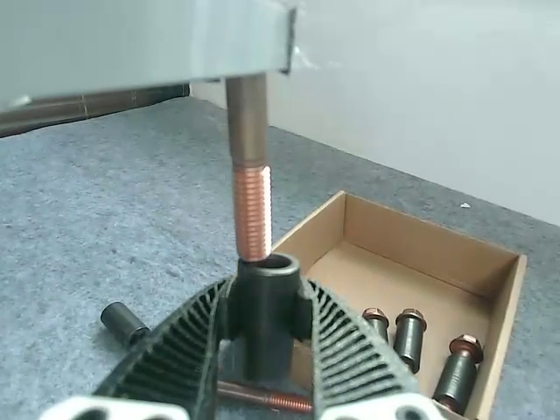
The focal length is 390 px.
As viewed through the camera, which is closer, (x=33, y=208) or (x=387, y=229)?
(x=387, y=229)

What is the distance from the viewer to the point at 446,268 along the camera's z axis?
12.66 inches

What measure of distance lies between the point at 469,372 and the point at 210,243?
23.0cm

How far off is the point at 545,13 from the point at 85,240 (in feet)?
1.529

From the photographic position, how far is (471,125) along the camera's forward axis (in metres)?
0.437

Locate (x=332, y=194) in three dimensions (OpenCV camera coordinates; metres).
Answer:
(0.048, -0.018, 0.454)

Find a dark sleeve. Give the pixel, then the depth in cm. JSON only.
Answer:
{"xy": [265, 338], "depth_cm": 11.4}

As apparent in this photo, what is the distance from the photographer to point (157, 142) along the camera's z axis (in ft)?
1.838

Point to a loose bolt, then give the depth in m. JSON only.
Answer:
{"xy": [262, 397], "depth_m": 0.228}

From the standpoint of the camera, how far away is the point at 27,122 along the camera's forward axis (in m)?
0.591

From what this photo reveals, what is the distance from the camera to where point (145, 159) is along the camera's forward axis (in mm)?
509

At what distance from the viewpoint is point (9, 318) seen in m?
0.277

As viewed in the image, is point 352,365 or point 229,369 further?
point 229,369

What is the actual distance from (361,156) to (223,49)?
49.6 centimetres

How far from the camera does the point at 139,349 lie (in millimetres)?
88

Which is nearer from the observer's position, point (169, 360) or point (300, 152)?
point (169, 360)

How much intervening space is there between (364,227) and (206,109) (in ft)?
1.464

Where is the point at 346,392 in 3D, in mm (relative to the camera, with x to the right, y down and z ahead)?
(11, 36, 79)

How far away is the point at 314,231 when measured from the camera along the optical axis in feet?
1.046
